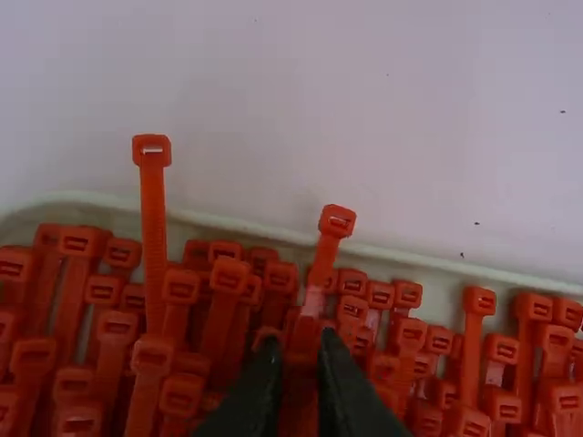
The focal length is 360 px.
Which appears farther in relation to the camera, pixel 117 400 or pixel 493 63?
pixel 493 63

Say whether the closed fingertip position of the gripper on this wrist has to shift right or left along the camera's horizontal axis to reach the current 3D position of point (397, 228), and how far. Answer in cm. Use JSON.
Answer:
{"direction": "right", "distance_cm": 3.4}

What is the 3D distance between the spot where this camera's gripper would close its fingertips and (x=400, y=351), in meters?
0.033

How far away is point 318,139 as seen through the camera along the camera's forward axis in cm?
12.4

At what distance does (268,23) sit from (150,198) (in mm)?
78

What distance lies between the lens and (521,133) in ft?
0.451

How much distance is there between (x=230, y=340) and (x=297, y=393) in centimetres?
2.3

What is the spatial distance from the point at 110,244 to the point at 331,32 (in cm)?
10.5

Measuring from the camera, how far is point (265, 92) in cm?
12.3

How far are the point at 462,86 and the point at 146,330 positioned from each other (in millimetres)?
138

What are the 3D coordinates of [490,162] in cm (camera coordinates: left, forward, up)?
(-7.2, 13.3, 2.2)

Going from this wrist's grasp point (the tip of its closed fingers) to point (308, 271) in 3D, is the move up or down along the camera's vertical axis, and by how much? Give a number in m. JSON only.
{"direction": "up", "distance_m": 0.019}

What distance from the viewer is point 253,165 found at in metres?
0.119

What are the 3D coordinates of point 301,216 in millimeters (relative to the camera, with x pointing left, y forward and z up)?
(-1, 119, 2)

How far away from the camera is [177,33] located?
0.398ft

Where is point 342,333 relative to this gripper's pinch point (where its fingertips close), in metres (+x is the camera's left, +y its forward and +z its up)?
(-0.012, 0.009, 0.002)

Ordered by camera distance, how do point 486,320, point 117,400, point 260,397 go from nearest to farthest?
point 260,397
point 117,400
point 486,320

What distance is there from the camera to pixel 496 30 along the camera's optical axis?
142mm

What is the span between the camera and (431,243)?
4.89 inches

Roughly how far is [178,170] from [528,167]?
129mm

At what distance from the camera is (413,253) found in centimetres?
12.2

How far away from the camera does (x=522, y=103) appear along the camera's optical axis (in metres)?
0.139

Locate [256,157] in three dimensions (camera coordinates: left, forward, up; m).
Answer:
(0.014, 0.120, 0.022)

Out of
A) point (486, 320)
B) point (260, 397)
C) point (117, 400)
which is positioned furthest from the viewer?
point (486, 320)

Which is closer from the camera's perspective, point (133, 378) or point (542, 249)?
point (133, 378)

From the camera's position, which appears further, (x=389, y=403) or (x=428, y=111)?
(x=428, y=111)

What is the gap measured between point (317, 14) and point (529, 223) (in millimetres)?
111
